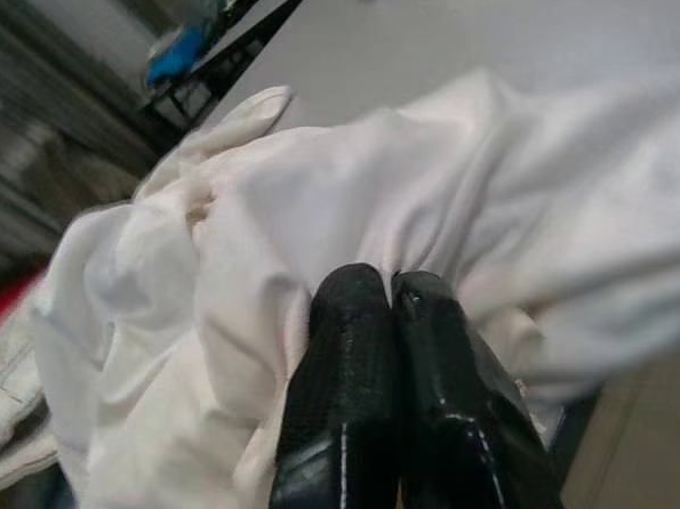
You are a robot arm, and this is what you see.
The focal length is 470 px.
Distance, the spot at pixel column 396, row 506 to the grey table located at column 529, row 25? 26.3 centimeters
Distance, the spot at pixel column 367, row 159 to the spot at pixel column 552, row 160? 4.9 centimeters
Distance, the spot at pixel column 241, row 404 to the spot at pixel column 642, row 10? 22.5 centimeters
